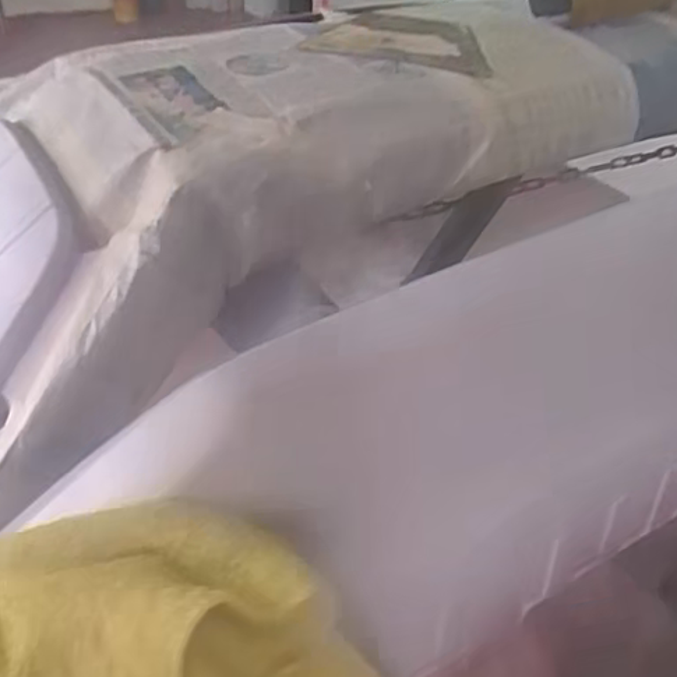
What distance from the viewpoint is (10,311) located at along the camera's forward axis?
17.22 inches

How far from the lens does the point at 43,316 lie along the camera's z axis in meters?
0.429

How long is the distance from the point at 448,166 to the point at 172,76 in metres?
0.191

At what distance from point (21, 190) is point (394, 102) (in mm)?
233

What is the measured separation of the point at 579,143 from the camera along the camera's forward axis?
0.600m

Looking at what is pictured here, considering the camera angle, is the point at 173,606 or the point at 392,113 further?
the point at 392,113

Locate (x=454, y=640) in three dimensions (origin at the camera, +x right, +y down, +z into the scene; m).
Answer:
(0.067, 0.174, 0.467)

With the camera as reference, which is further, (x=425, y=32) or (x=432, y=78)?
(x=425, y=32)

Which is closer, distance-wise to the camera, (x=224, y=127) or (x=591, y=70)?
(x=224, y=127)

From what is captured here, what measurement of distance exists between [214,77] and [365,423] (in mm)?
298

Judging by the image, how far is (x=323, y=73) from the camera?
1.827ft

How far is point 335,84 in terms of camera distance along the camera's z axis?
1.764 feet

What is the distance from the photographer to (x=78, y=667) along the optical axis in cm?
27.3

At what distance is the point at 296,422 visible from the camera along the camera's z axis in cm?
33.4

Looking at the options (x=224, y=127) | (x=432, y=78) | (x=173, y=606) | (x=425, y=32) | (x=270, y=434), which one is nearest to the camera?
(x=173, y=606)

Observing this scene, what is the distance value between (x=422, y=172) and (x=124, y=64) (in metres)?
0.218

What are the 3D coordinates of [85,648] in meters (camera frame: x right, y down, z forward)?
(-0.084, 0.103, 0.273)

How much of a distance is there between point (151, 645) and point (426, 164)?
1.178 feet

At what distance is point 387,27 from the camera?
0.629m

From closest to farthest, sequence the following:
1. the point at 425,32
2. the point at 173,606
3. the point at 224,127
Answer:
the point at 173,606 < the point at 224,127 < the point at 425,32

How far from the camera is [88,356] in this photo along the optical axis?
0.420 meters

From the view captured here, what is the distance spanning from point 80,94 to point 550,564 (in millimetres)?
425

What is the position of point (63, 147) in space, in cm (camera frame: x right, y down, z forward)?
(-16.1, -11.3, 49.1)
